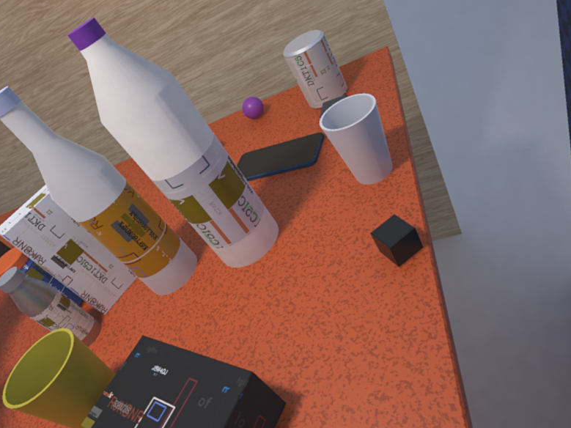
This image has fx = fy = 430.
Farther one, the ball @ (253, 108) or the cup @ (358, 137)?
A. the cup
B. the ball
B
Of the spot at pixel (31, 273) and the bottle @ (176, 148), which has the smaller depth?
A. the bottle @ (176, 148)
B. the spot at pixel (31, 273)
A
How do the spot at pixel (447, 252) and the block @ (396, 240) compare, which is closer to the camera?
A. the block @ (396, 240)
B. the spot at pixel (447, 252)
A
